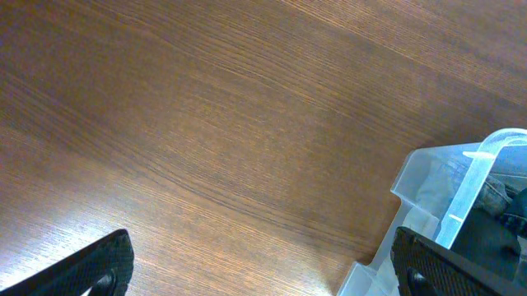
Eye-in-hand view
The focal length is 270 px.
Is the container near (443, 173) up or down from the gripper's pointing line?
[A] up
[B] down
B

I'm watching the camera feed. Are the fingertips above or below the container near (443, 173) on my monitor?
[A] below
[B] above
A

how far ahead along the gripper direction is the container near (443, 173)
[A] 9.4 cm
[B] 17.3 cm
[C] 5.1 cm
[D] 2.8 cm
B

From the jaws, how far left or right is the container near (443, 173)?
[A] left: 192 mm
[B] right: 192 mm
B

